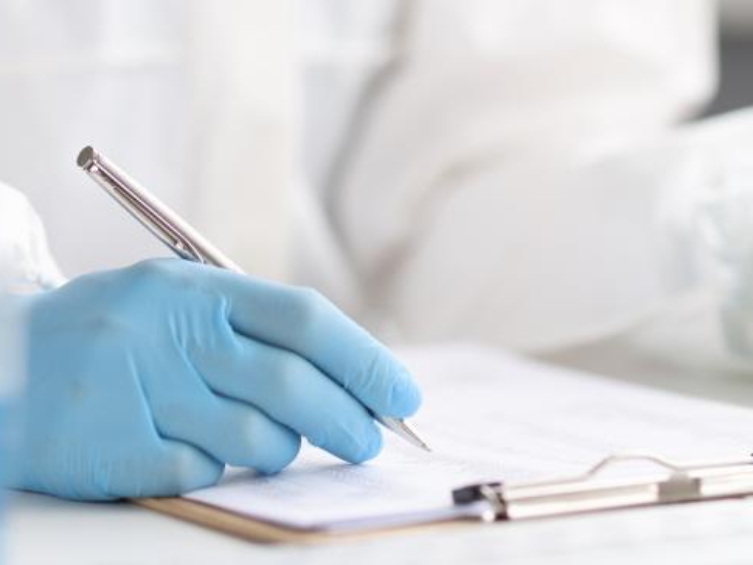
the silver metal pen at (183, 239) camera range (cm): 81.0
the white paper sheet camera range (cm): 85.3
the clipboard camera range (cm): 75.6
the blue nitrile glove at (187, 381) camera range (cm): 78.3
point (278, 87) camera range (cm): 123.4
point (183, 447) camera range (cm): 78.4
depth reading for point (115, 86) (cm): 121.7
point (263, 38) depth value (cm): 122.8
